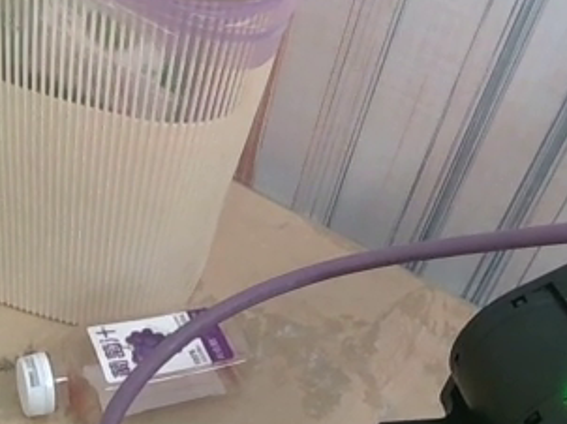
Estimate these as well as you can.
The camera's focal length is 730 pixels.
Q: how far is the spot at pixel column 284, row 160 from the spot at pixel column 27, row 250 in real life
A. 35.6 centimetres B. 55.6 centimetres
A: A
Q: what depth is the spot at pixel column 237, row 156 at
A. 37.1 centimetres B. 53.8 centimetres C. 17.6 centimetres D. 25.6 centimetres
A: B
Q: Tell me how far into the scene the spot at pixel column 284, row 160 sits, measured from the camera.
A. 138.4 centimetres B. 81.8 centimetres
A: B
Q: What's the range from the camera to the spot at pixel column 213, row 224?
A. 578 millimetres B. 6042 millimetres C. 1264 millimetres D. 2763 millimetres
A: A
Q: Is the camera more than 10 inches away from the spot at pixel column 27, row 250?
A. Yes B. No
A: A
